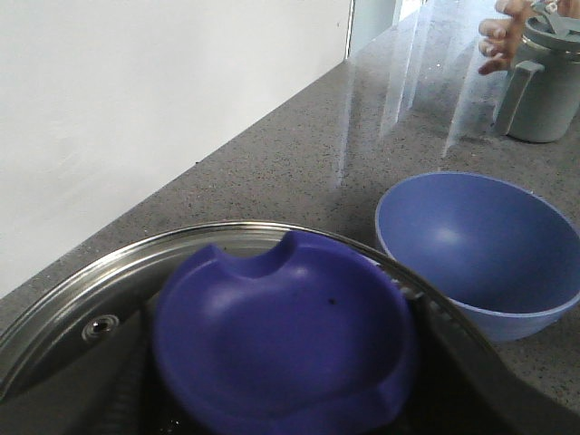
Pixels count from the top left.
Give the depth of the point at (288, 72) relative to the camera. A rough figure will do.
60 centimetres
Give the depth of the grey jug at (544, 90) relative to the camera. A rough figure will do.
51 centimetres
Give the depth of the point at (501, 103) relative to the camera. A rough figure will do.
56 centimetres
Give the depth of the point at (30, 125) relative to the camera. A rough figure will do.
31 centimetres
Give the depth of the point at (33, 221) relative to the camera. A rough figure will do.
34 centimetres
